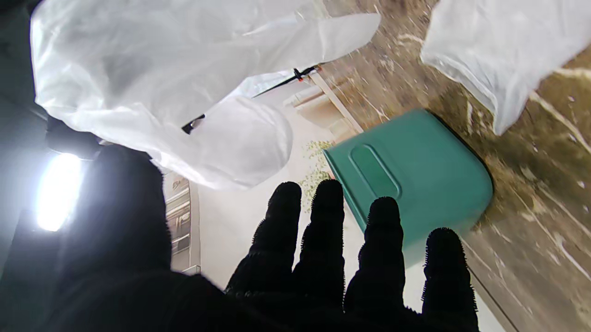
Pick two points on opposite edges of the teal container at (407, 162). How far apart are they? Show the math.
Real span ≈ 14.5 cm
Opposite edges: (354, 214), (471, 153)
Span in the image = √((471 − 354)² + (214 − 153)²) = 132 px
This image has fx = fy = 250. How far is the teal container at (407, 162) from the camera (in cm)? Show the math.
Distance from the camera = focal length × real span ÷ span in the image = 250 × 14.5 ÷ 132 = 27.5 cm
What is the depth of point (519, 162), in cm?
22.2
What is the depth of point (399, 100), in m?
0.390
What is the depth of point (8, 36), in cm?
210.6
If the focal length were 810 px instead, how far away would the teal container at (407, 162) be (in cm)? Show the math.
Distance from the camera = focal length × real span ÷ span in the image = 810 × 14.5 ÷ 132 = 89.0 cm
